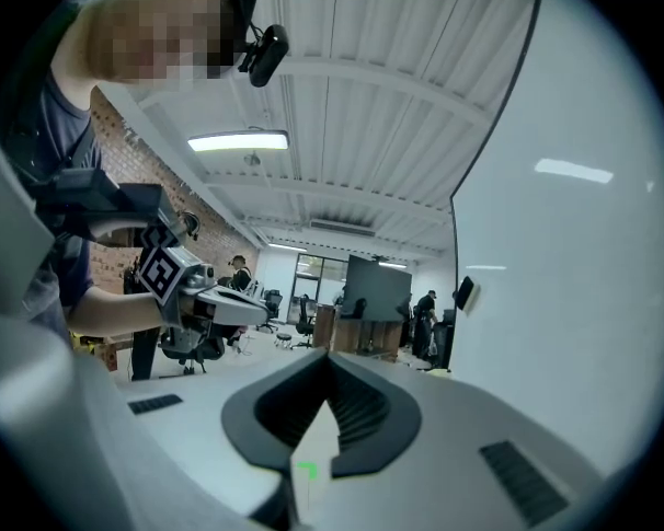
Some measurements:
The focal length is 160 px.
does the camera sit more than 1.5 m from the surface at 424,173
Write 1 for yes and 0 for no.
1

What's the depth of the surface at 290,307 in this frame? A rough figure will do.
Around 4.7 m

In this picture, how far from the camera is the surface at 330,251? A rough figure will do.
Around 4.7 m

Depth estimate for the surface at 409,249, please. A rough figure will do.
Around 4.3 m

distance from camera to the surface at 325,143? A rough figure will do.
Around 1.7 m

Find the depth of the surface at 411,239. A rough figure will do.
Around 4.1 m

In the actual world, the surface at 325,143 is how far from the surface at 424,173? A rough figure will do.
Around 1.4 m

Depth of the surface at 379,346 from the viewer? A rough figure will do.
Around 2.3 m

